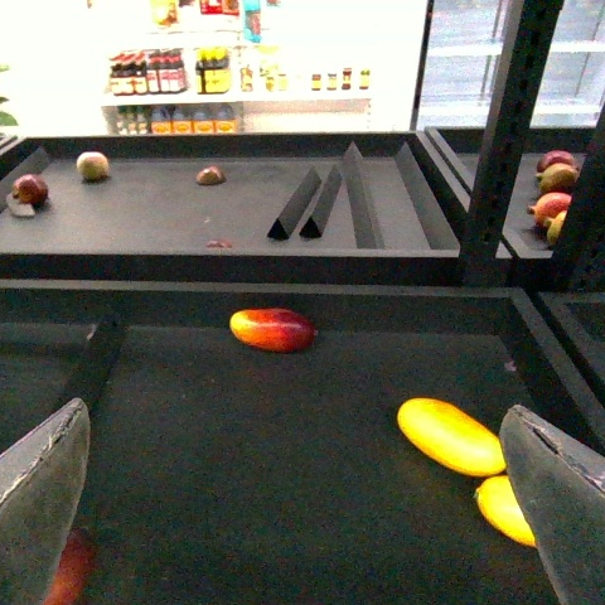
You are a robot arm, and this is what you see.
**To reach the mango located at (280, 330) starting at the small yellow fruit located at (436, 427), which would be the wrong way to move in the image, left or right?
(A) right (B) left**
(A)

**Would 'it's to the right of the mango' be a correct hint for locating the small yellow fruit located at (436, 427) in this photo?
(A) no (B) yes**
(B)

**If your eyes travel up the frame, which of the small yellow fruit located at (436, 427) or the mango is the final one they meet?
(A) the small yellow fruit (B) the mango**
(B)

